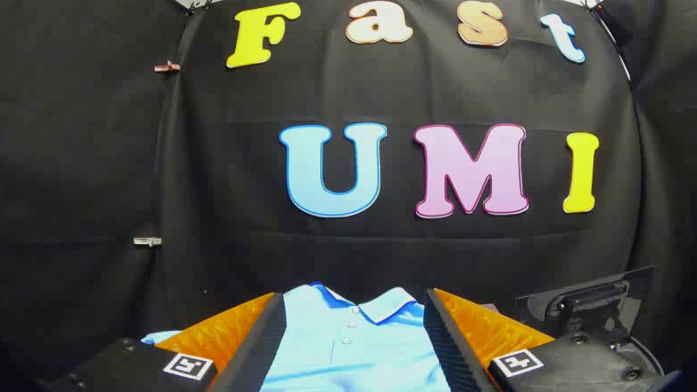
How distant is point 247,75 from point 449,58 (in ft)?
2.287

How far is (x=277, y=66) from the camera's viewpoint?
86.2 cm

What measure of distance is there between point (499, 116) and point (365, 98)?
433 mm

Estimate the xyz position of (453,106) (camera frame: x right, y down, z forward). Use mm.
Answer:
(324, -310, 797)

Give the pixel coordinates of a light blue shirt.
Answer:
[354, 369]

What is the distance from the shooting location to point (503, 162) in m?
0.779

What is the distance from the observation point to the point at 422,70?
2.643 ft

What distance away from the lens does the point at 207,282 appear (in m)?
0.914

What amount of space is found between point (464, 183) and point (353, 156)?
13.57 inches

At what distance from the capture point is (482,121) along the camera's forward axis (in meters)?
0.785

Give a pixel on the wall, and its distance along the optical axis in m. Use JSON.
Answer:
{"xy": [403, 245], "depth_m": 0.829}

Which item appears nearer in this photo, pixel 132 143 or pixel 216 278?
pixel 132 143

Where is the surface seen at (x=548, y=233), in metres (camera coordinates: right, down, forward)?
(0.644, 0.159, 0.754)

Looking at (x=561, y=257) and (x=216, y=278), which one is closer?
(x=561, y=257)

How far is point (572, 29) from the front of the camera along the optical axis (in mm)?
688

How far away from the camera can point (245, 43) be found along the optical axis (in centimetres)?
85.9

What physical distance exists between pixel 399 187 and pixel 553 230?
551 millimetres

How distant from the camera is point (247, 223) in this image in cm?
89.0
